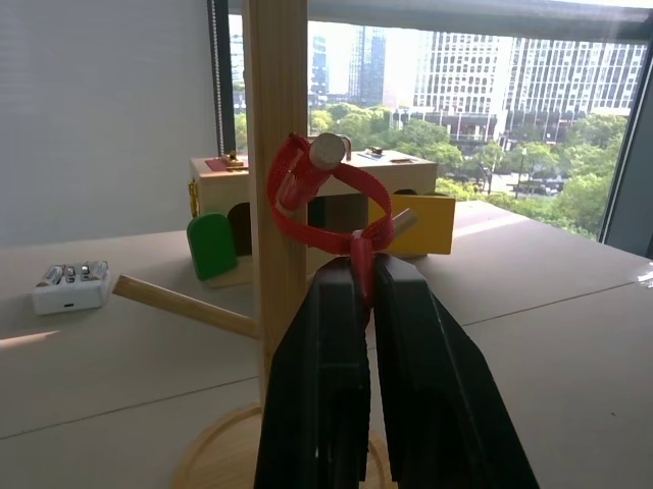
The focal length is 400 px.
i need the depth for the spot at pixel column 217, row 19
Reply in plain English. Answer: That's 0.792 m.
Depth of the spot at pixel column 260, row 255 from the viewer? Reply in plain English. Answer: Depth: 0.159 m.
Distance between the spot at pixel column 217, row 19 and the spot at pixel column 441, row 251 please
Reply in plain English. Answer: Best guess: 0.642 m.
